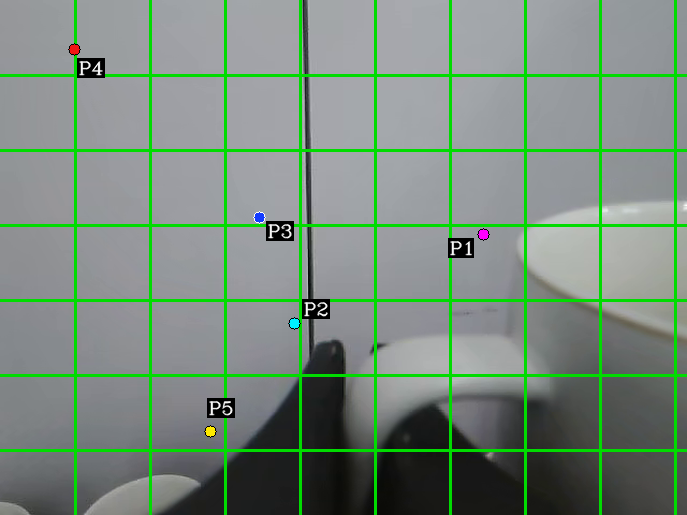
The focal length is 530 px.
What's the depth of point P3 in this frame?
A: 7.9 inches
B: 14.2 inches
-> B
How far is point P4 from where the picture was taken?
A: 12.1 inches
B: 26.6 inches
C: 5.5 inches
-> A
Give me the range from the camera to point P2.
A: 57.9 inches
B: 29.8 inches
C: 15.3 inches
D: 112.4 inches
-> C
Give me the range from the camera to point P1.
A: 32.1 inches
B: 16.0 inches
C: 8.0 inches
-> B
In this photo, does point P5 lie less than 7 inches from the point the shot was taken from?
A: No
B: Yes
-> A
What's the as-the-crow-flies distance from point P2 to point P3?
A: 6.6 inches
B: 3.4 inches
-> B
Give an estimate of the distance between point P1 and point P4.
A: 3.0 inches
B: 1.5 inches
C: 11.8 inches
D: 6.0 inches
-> C
